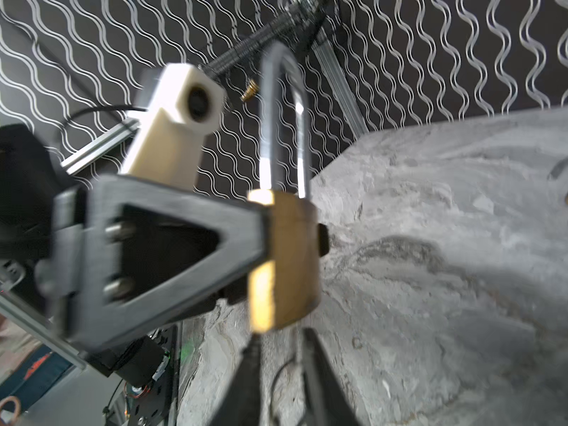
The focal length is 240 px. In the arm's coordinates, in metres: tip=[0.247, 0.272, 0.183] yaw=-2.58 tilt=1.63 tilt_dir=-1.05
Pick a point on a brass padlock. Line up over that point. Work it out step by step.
Brass padlock: pixel (284, 289)
Spot straight below the gripper: (280, 342)
Error right in the picture ≈ 0.014 m
Error up in the picture ≈ 0.000 m
Picture right, in the arm's axes = (cos(yaw), sin(yaw)) = (cos(-2.58), sin(-2.58)) = (-0.846, -0.533)
Picture up, in the arm's axes = (-sin(yaw), cos(yaw)) = (0.533, -0.846)
Move = error right × picture right + error up × picture up = 0.014 × (-0.846, -0.533) + 0.000 × (0.533, -0.846) = (-0.012, -0.007) m
Goal = tip + move = (0.247, 0.272) + (-0.012, -0.007) = (0.235, 0.265) m
Length of the move = √((-0.012)² + (-0.007)²) = 0.014 m
Lined up before moving (within 0.02 m)? 0.014 < 0.02, so yes
